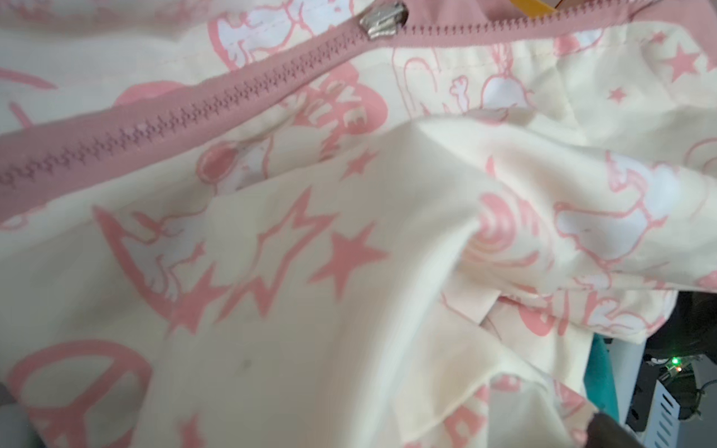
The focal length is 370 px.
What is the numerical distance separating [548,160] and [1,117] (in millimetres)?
133

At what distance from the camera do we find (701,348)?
29.8cm

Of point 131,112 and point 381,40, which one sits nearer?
point 131,112

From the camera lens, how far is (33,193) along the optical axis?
4.09 inches

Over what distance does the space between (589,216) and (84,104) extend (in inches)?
5.51

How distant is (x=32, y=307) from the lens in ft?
0.327

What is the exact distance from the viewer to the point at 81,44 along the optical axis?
0.372ft

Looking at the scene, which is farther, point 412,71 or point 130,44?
point 412,71

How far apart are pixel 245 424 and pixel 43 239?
0.072m

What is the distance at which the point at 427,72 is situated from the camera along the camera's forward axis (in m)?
0.145

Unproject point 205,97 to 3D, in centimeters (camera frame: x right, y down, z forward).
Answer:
(-4.7, -3.8, 12.7)

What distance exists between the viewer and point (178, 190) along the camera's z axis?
0.406ft

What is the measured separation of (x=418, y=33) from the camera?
14.7cm

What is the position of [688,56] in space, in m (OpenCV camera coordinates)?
(0.120, -0.058, 0.120)

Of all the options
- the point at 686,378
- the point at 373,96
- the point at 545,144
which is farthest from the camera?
the point at 686,378

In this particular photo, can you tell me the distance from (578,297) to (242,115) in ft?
0.442

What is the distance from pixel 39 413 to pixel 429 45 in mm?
155

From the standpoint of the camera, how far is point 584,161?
8.7 centimetres

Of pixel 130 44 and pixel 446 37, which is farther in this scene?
pixel 446 37

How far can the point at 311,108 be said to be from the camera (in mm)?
138

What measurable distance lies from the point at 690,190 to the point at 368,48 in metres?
0.117

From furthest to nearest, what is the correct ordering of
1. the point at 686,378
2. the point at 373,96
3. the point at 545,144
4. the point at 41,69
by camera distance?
the point at 686,378
the point at 373,96
the point at 41,69
the point at 545,144

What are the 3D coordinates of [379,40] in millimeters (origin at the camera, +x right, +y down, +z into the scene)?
(9, -67, 146)
